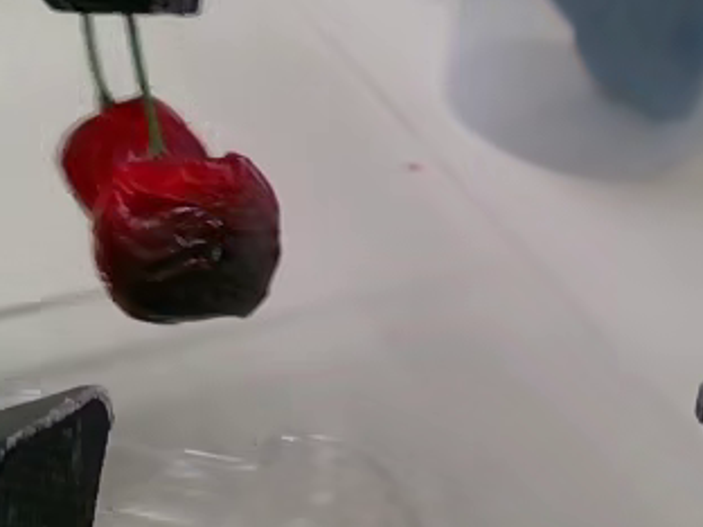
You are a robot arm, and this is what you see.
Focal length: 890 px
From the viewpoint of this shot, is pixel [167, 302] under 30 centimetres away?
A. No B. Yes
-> B.
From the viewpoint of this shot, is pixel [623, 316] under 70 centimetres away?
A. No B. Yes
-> B.
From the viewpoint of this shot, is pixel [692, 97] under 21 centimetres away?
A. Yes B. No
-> B.
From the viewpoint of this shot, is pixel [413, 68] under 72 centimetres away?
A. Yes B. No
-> A.
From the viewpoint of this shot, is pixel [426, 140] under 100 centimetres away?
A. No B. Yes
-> B.
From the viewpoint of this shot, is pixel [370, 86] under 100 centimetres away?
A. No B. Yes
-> B.
